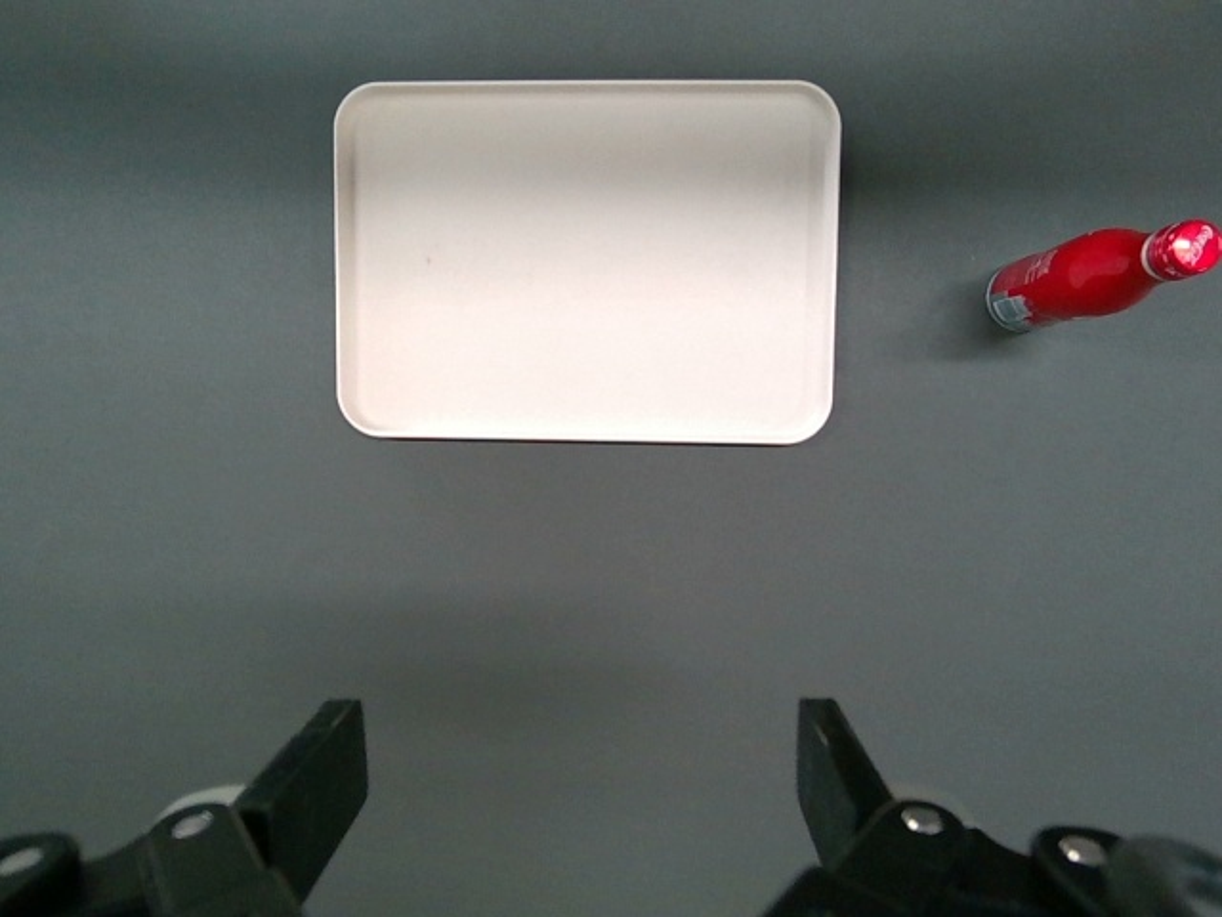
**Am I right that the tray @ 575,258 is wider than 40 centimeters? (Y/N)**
N

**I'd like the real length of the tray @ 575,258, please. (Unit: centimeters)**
37.8 centimeters

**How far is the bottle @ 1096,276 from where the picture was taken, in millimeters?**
421 millimeters

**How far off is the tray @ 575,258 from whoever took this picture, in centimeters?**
55.5 centimeters

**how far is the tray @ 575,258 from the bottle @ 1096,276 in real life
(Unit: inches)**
13.4 inches

